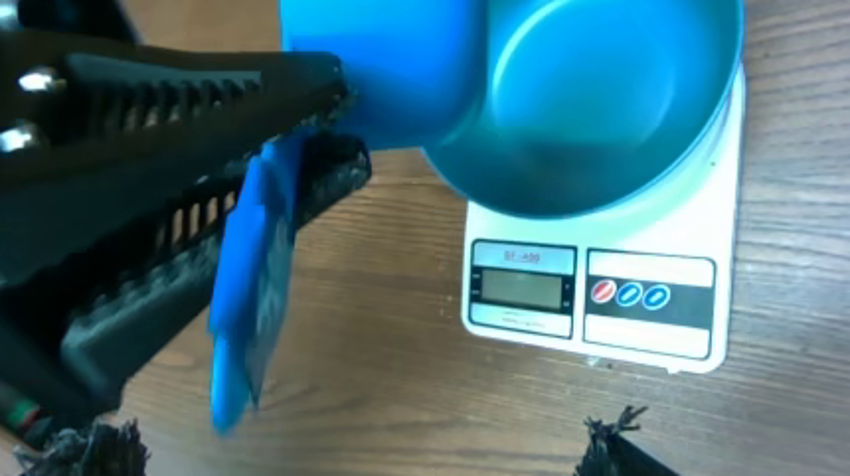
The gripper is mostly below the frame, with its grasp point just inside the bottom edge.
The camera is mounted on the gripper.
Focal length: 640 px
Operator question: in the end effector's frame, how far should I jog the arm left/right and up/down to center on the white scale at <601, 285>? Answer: 13.4 cm right, then 11.3 cm down
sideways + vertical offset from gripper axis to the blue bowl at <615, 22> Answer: 13.8 cm right, then 2.6 cm up
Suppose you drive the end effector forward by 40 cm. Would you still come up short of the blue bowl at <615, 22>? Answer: nope
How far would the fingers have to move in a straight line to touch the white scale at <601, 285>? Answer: 30.6 cm
